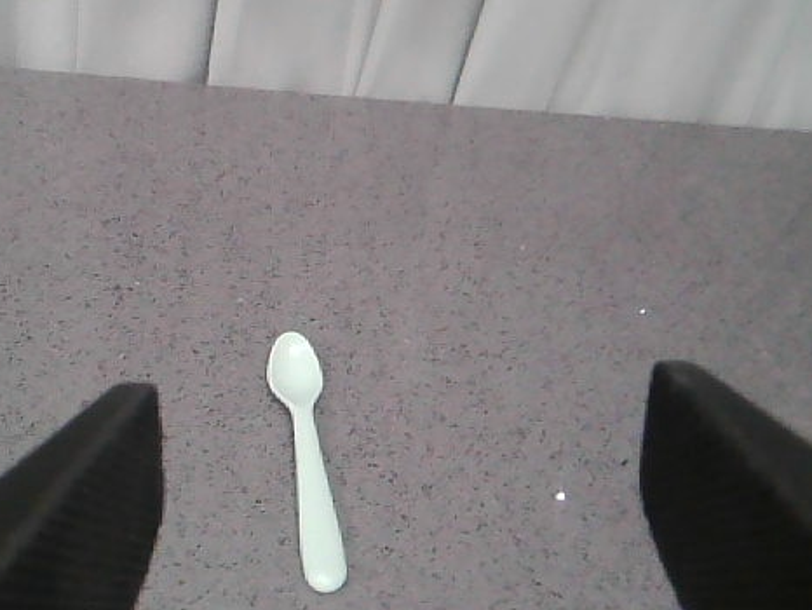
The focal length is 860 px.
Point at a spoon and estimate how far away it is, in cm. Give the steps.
Location: (309, 478)
Edge pixels: (286, 334), (334, 589)
Apparent size = sqrt((334 - 286)**2 + (589 - 334)**2) = 259 px
Physical size ~ 15.3 cm
Depth = focal length * physical size / apparent size = 860 * 15.3 / 259 = 50.8 cm
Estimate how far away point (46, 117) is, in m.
0.66
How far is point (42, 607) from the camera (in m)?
0.08
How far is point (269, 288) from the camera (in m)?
0.58
